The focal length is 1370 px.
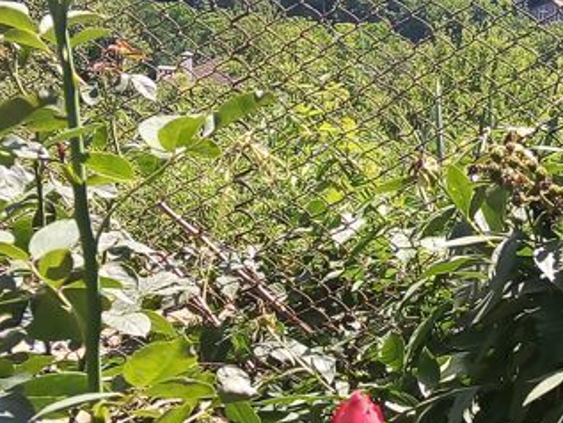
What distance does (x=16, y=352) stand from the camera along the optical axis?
5.23 feet

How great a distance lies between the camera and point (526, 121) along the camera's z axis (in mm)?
2936

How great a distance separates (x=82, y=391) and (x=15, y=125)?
0.26 metres

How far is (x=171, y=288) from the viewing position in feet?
5.48

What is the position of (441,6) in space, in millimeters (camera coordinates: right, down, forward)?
(388, -496, 3298)

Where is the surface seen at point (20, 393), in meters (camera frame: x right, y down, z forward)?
(-0.22, 0.16, 1.22)

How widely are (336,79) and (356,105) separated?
11 centimetres

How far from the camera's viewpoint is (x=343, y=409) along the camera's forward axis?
1.01 m

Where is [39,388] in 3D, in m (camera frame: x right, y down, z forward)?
(-0.21, 0.16, 1.27)

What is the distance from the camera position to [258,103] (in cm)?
127

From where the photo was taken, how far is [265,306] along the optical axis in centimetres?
278

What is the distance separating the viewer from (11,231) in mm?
1553

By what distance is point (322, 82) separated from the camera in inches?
135

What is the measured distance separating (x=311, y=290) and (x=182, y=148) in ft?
5.09

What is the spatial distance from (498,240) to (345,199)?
941 mm

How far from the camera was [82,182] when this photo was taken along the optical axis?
47.8 inches
